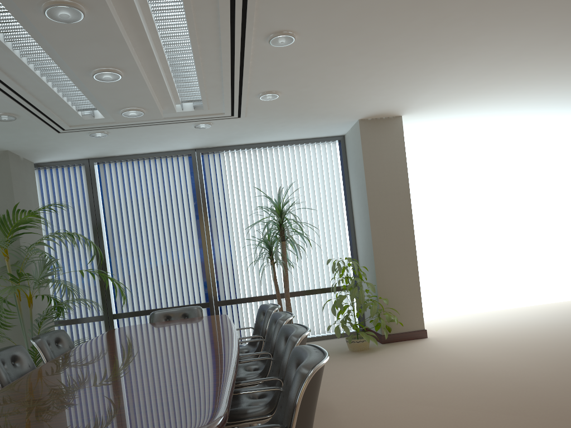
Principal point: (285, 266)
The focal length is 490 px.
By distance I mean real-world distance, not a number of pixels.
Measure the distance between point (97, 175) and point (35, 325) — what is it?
2449 mm

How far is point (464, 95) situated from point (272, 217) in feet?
9.46

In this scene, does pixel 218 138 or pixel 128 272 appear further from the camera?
pixel 128 272

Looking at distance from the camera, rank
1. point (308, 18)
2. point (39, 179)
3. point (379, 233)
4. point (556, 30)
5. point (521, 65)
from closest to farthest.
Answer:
1. point (308, 18)
2. point (556, 30)
3. point (521, 65)
4. point (379, 233)
5. point (39, 179)

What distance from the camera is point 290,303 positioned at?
6.59 metres

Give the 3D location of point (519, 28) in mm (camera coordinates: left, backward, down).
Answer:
(-1989, -4172, -2017)

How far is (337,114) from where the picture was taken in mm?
6216

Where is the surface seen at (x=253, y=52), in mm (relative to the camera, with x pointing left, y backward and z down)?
(263, -4034, -1753)

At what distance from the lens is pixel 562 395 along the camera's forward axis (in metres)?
3.91

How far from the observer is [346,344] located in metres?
6.94

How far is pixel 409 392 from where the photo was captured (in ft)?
14.6

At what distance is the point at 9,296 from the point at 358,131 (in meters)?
4.99

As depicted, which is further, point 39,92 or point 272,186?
point 272,186

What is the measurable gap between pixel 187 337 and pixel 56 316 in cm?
250

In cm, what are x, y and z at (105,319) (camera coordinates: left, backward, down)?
(260, -710, 76)

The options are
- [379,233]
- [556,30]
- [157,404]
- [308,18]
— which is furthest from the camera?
[379,233]

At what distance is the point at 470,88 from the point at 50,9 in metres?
4.69

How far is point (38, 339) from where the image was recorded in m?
4.60

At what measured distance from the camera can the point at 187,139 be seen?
6.57 meters

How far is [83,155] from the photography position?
6.81 metres

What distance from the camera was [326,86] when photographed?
200 inches

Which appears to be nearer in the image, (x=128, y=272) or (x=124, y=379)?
(x=124, y=379)

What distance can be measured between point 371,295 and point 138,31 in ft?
15.7
